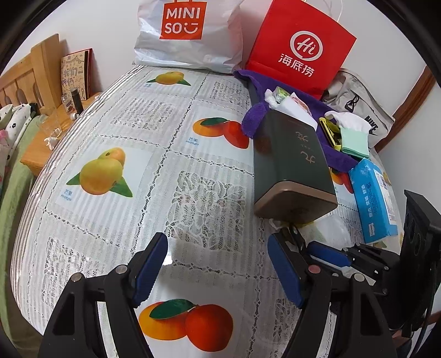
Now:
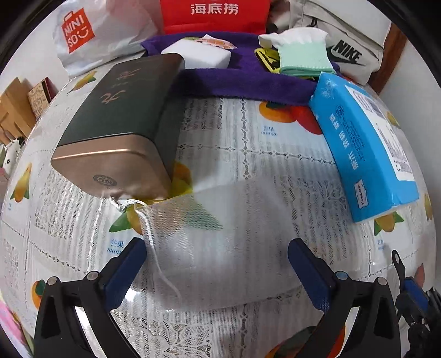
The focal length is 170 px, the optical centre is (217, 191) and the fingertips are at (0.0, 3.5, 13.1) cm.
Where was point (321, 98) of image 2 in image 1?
[359, 173]
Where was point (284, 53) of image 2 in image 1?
[345, 135]
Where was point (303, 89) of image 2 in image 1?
[351, 165]
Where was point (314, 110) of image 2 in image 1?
[351, 177]
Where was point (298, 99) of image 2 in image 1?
[346, 169]
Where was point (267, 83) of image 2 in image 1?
[338, 159]
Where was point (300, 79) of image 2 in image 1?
[352, 159]
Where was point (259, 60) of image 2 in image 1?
[323, 128]
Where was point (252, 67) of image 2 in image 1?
[318, 133]
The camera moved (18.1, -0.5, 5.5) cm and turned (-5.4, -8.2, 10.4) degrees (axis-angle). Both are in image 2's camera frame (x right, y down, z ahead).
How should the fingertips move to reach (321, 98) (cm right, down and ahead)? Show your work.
Match in image 1: (359, 173)
Lens distortion: too large to triangulate
Depth by eye ≈ 14.4 cm
Right of the camera ≈ 11.7 cm
Down from the camera ≈ -10.5 cm
From the fingertips = (right, down, depth) - fingertips = (11.7, -10.5, 14.4) - (0.0, 3.5, 13.1) = (11.7, -14.0, 1.3) cm
Is that point where the fingertips would close? no
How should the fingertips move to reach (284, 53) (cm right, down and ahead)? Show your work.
Match in image 1: (345, 135)
Lens distortion: too large to triangulate
Depth by eye ≈ 15.3 cm
Right of the camera ≈ 8.8 cm
Down from the camera ≈ -18.1 cm
From the fingertips = (right, down, depth) - fingertips = (8.8, -18.1, 15.3) - (0.0, 3.5, 13.1) = (8.8, -21.6, 2.2) cm
Is that point where the fingertips would close? no
